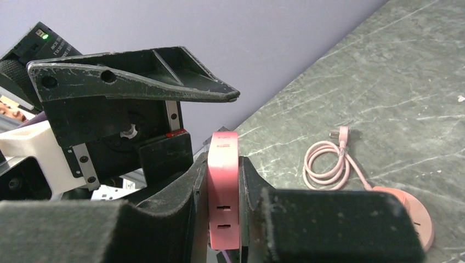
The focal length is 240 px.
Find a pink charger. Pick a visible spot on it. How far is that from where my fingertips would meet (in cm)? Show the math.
Where the fingertips would meet: pixel (227, 160), depth ≈ 14.9 cm
Pink charger: pixel (223, 153), depth ≈ 13.0 cm
Forward = object depth - fingertip depth = 13.0 - 14.9 = -1.9 cm
Right of the fingertips ≈ -0.2 cm
Down from the fingertips ≈ -0.6 cm
Straight-line distance = √(forward² + right² + down²) = √((-1.9)² + (-0.2)² + (-0.6)²) = 2.0 cm
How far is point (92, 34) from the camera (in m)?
0.512
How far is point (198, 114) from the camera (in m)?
0.718
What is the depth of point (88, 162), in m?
0.187
